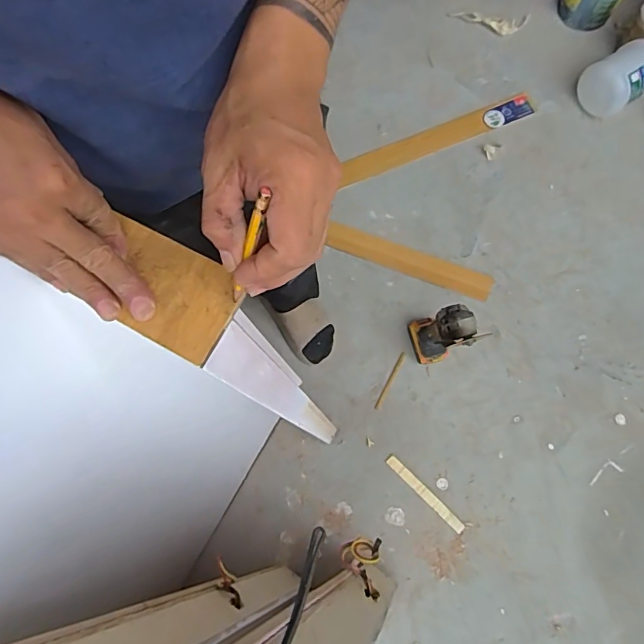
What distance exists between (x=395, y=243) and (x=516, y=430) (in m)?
0.59

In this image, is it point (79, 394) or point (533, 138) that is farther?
point (533, 138)

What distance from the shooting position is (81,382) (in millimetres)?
467

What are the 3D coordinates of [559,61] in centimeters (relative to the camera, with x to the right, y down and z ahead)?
(76.5, -83.7, 151.2)

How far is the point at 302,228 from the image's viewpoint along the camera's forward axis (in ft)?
0.88

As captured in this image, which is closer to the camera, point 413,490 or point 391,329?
point 413,490

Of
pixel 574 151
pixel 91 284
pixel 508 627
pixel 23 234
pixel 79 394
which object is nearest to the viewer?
pixel 23 234

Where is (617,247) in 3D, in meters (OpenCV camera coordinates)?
(0.841, -0.213, 1.335)

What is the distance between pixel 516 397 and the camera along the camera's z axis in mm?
1222

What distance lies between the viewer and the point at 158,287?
0.34 meters

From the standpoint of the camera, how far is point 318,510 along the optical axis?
3.735 ft

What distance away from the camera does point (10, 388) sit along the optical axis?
0.39 meters

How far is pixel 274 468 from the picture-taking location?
1188 millimetres

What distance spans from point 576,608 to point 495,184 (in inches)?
43.61

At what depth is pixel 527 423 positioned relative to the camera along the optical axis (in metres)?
1.20

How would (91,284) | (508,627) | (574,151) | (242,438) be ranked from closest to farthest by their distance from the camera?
(91,284) → (242,438) → (508,627) → (574,151)

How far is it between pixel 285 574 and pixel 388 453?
14.48 inches

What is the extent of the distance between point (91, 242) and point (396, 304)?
1.05m

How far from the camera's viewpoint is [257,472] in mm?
1189

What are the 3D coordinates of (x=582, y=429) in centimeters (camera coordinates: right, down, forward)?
(66.0, 27.4, 119.3)

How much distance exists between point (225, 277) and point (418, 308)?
997mm

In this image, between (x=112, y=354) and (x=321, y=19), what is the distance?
0.36 metres
